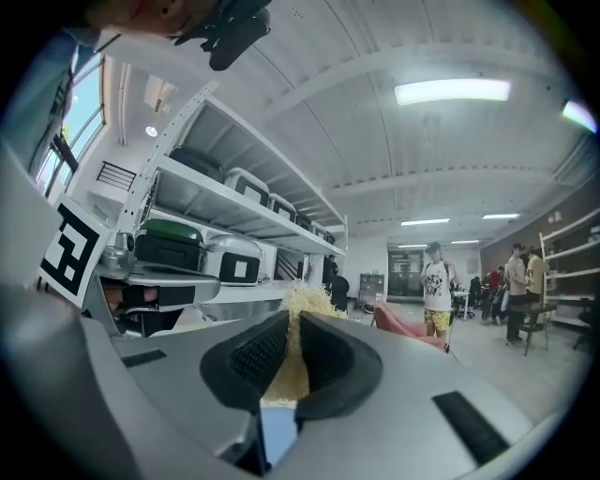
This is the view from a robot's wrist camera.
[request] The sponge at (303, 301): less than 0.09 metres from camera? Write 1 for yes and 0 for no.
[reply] 0
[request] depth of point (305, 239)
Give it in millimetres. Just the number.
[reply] 1164
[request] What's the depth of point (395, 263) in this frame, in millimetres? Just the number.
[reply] 4407
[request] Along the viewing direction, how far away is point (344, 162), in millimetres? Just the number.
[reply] 2058
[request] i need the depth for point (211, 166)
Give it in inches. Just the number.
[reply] 23.9
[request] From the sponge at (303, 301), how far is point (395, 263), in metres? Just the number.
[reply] 5.545
